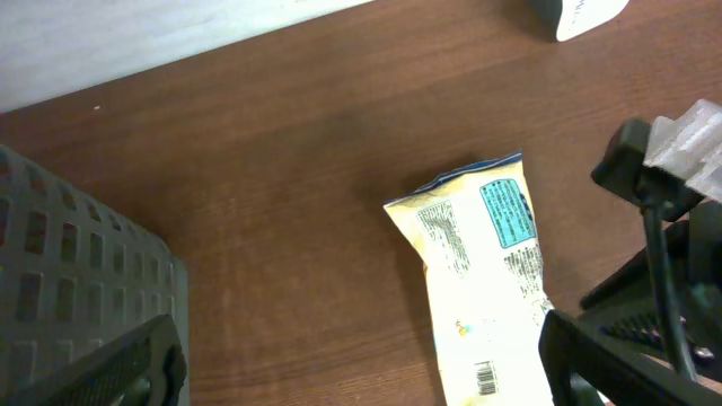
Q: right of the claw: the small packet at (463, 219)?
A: yep
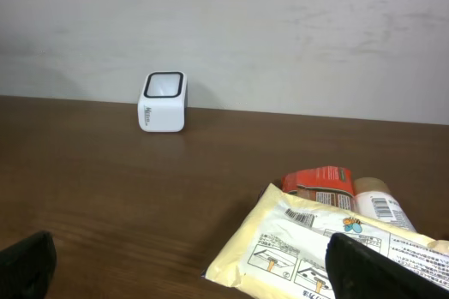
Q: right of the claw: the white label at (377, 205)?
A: yep
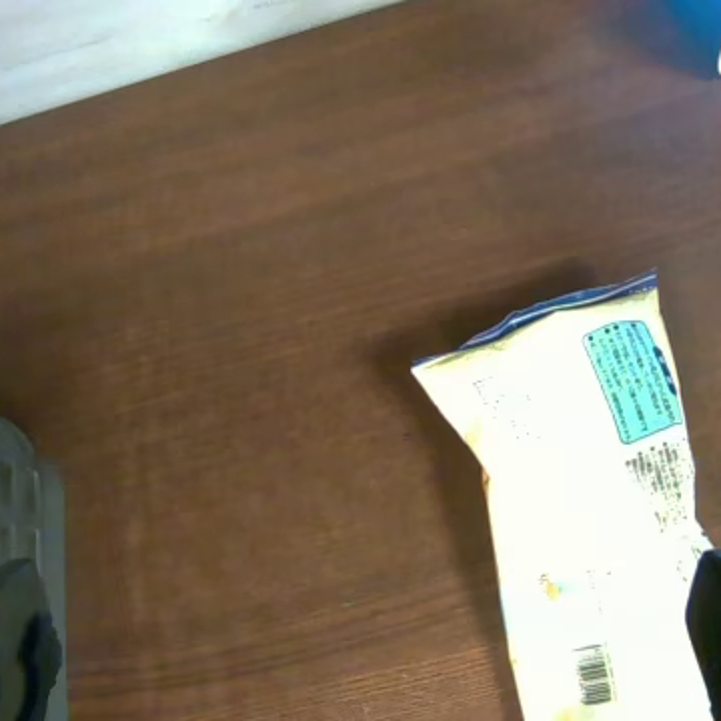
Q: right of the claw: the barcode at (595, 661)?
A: yep
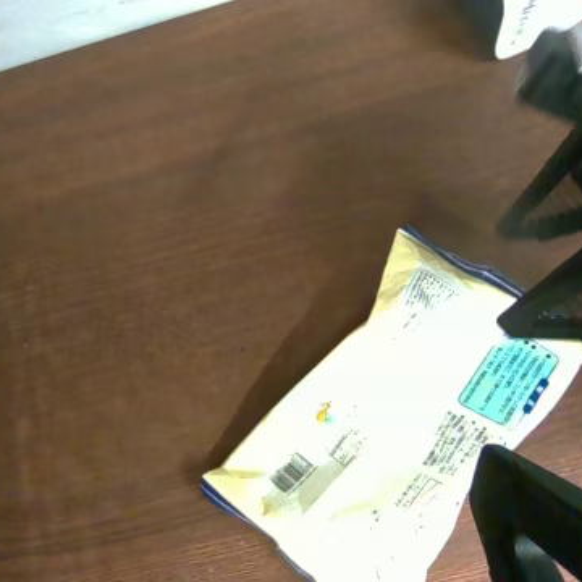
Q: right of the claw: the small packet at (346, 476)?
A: yep
